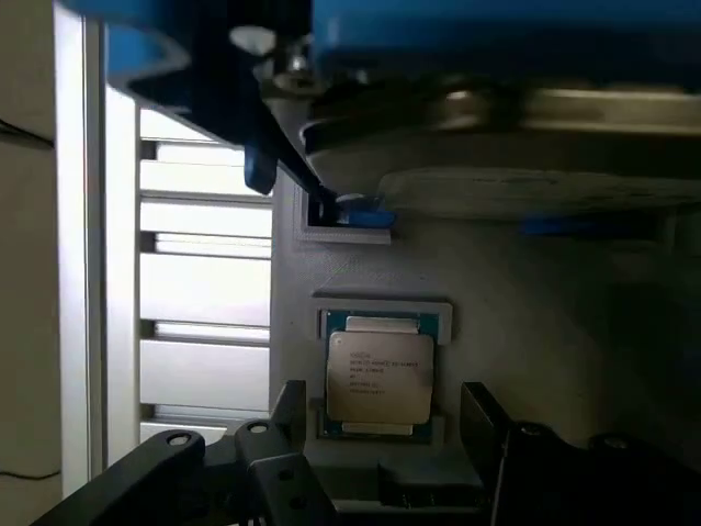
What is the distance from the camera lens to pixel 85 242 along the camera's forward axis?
184 mm

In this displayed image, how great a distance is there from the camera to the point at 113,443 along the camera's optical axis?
0.194 meters

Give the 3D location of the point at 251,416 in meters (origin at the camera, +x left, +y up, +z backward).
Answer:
(0.044, -0.069, -0.192)

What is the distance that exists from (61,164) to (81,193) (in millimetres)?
14

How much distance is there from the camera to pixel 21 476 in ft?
3.421

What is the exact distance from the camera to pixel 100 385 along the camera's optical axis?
0.191 metres

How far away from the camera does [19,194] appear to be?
0.980 metres

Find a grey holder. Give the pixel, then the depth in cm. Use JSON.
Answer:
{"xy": [443, 321], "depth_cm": 16.8}

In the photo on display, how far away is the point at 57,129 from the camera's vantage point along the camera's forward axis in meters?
0.179

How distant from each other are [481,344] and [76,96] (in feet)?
0.647

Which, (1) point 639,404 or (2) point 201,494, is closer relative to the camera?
(2) point 201,494

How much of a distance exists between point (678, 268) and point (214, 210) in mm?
194

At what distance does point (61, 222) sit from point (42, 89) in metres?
1.031

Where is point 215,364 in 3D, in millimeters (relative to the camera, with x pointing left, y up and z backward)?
(60, -45, -191)

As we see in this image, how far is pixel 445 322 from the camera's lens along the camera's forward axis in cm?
16.8

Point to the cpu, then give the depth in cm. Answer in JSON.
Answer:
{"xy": [380, 377], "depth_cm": 16.7}

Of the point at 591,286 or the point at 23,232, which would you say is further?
the point at 23,232

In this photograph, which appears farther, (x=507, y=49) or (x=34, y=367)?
(x=34, y=367)

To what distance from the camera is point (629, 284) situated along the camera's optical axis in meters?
0.176
